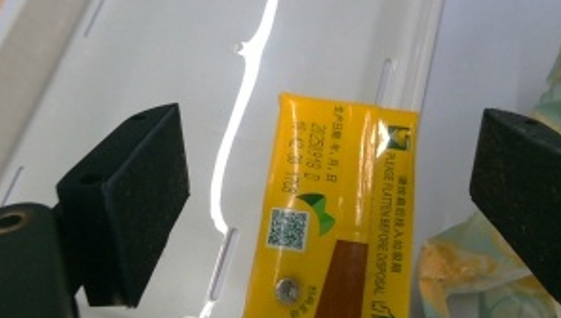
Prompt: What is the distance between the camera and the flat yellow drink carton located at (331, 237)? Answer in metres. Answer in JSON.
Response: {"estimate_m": 0.102}

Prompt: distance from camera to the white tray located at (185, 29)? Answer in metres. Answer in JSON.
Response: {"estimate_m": 0.243}

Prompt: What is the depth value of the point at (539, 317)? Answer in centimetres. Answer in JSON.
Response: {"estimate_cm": 17.0}

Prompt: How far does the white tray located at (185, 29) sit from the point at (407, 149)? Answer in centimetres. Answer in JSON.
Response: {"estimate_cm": 17.8}

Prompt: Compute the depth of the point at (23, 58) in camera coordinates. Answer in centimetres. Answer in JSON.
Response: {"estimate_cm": 22.3}

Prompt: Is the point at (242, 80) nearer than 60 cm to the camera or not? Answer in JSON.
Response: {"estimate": true}

